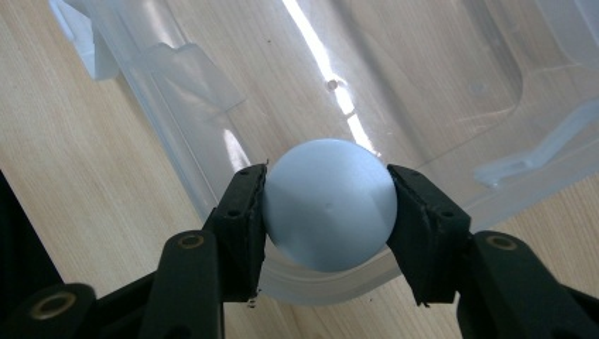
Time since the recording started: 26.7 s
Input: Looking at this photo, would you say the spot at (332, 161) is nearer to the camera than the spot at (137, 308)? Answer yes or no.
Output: no
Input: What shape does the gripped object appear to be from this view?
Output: round
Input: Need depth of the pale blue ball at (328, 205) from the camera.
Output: approx. 8.2 centimetres
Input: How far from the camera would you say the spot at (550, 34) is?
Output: approx. 19.0 centimetres
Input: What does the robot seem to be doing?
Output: picking up or placing an object at a container
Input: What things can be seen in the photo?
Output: gripper jaws, a round pale object, a clear plastic container, a wooden surface
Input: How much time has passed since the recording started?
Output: 26.7 s
